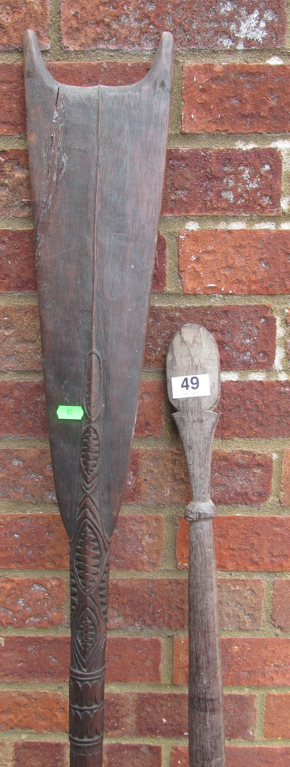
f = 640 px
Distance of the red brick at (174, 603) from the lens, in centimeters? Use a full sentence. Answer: The distance between the lens and the red brick at (174, 603) is 76.7 centimeters.
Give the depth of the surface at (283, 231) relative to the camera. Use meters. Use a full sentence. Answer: The distance from the camera to the surface at (283, 231) is 0.735 meters.
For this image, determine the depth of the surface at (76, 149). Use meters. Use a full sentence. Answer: Along the camera's viewing axis, the surface at (76, 149) is 0.669 meters out.
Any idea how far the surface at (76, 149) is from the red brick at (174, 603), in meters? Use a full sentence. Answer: The direct distance between the surface at (76, 149) and the red brick at (174, 603) works out to 0.527 meters.
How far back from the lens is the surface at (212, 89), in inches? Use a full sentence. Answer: From where the picture was taken, the surface at (212, 89) is about 28.1 inches away.
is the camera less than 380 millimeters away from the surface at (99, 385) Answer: no
